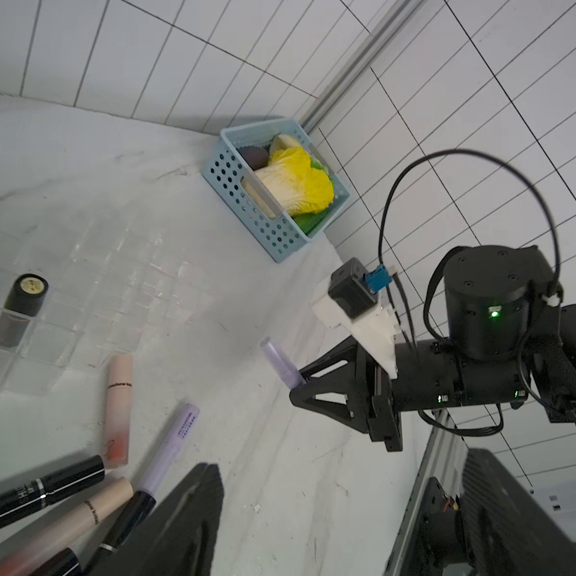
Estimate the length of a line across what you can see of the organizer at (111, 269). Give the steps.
True size ≈ 14.3 cm
Edge pixels: (13, 234), (36, 394)
Size in the image = sqrt((36 - 13)^2 + (394 - 234)^2) = 162 px
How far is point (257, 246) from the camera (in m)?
0.551
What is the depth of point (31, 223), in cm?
31.8
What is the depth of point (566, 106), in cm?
56.4
